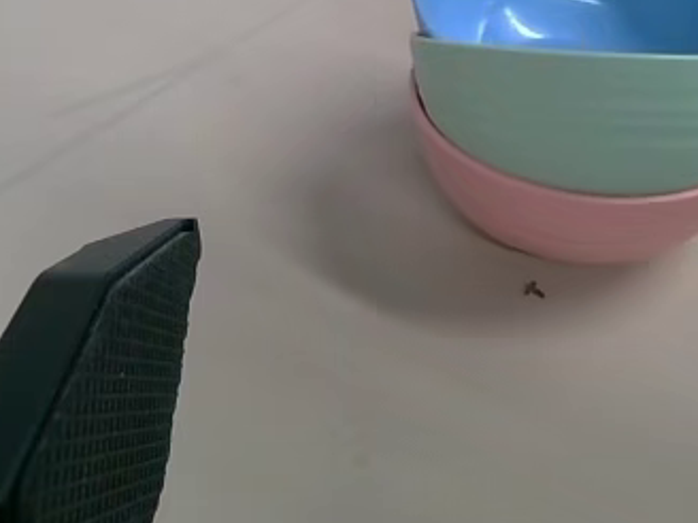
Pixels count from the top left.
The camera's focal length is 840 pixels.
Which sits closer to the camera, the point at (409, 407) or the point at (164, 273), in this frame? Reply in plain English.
Going with the point at (164, 273).
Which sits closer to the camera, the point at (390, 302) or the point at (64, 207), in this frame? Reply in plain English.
Going with the point at (390, 302).
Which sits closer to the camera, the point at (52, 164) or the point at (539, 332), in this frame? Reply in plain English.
Going with the point at (539, 332).
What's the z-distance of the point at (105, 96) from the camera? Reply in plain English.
The point at (105, 96) sits about 40.7cm away.
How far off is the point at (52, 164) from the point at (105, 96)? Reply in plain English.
It comes to 5.5cm.
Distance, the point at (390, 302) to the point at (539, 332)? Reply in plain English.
About 5.2cm apart.
